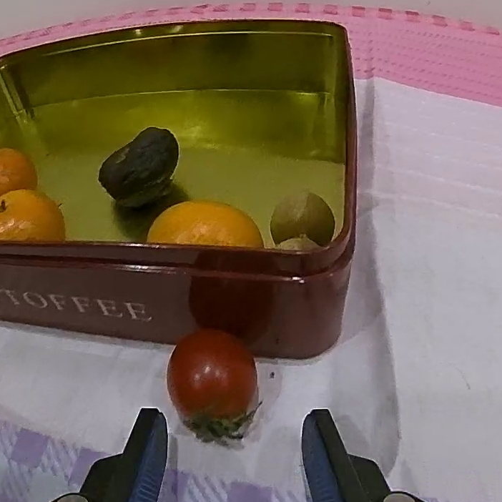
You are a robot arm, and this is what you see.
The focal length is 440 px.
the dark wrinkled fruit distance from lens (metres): 0.175
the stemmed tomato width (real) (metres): 0.027
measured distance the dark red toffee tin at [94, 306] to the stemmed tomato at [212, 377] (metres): 0.049
